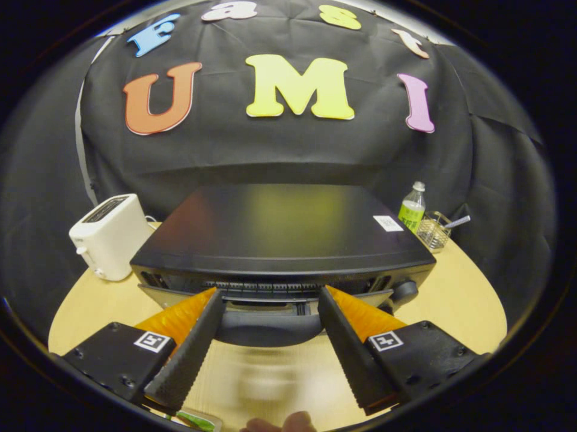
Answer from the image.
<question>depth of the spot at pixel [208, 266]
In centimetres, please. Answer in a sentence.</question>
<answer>The spot at pixel [208, 266] is at a depth of 14.7 cm.</answer>
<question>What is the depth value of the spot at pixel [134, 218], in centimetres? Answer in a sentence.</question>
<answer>The z-distance from the camera to the spot at pixel [134, 218] is 34.9 cm.</answer>
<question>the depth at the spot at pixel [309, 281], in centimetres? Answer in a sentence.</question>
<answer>Measured from the camera, the spot at pixel [309, 281] is 15.0 cm away.</answer>
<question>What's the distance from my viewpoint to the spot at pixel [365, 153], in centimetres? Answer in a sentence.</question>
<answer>The camera sees the spot at pixel [365, 153] at a depth of 58.6 cm.</answer>
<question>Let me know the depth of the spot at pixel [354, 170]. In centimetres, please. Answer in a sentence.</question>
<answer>The camera sees the spot at pixel [354, 170] at a depth of 60.8 cm.</answer>
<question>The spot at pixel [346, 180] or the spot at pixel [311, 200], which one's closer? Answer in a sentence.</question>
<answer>Measured from the camera, the closer of the spot at pixel [311, 200] and the spot at pixel [346, 180] is the spot at pixel [311, 200].</answer>
